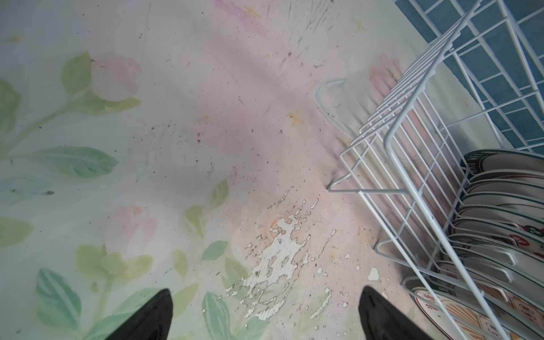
Q: How much more forward travel do the fingers need to be level with the rack at (391, 178)?
(A) 214 millimetres
(B) 308 millimetres
A: (A) 214 millimetres
Q: By how much, and which way, is the rack at (391, 178) off to the side of the gripper?
(A) left by 208 millimetres
(B) right by 208 millimetres
A: (B) right by 208 millimetres
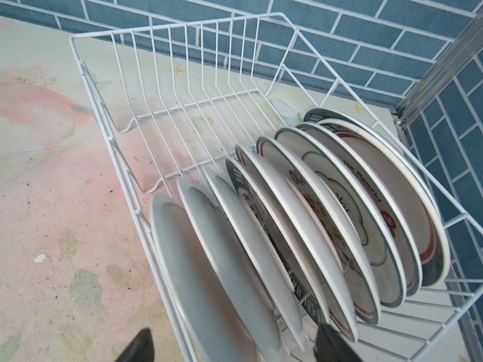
Q: How much more forward travel do the fingers need to be level with the dish rack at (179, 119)?
(A) 673 millimetres
(B) 379 millimetres
A: (B) 379 millimetres
Q: By how much, and which way, is the dish rack off to the side of the gripper?
(A) right by 84 millimetres
(B) left by 84 millimetres
A: (B) left by 84 millimetres
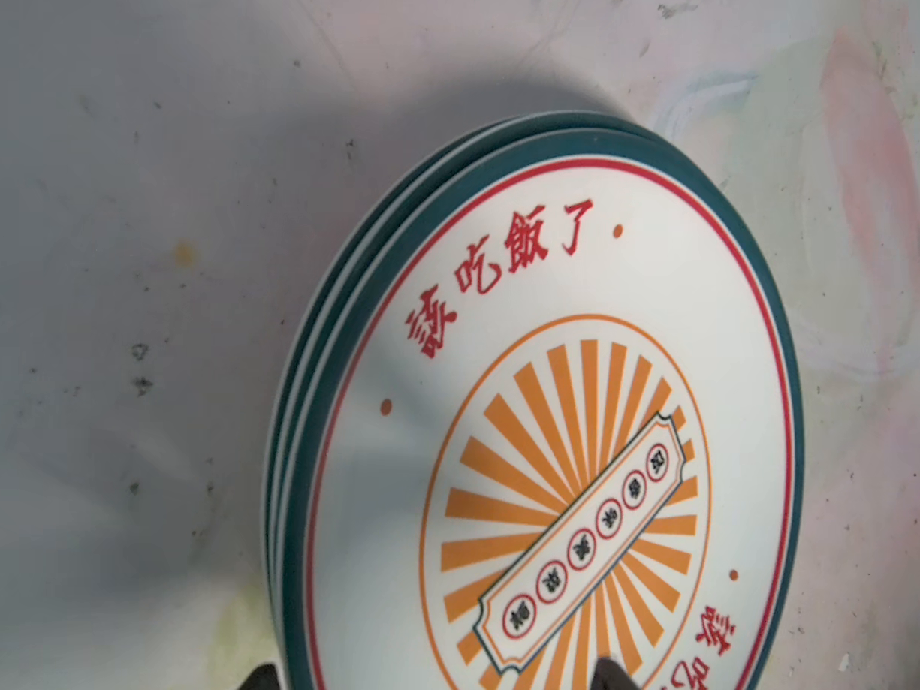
Q: How much more forward travel do the fingers need to be level with the frontmost plate at (544, 495)?
(A) 28 millimetres
(B) 50 millimetres
A: (B) 50 millimetres
Q: By how much, and which way, is the frontmost plate at (544, 495) off to the side of the gripper?
(A) right by 32 millimetres
(B) left by 32 millimetres
A: (A) right by 32 millimetres
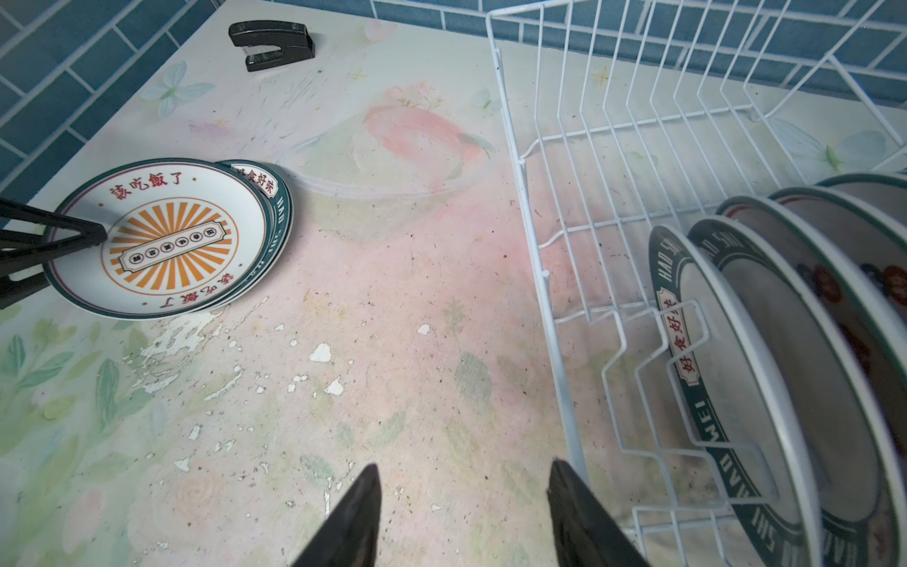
Q: How much more forward travel do the fingers need to be level with the dish rack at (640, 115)?
(A) 803 millimetres
(B) 540 millimetres
(C) 1194 millimetres
(D) 363 millimetres
A: (D) 363 millimetres
Q: By how much, and which way, is the dish rack off to the side of the gripper?
(A) left by 217 millimetres
(B) right by 217 millimetres
A: (B) right by 217 millimetres
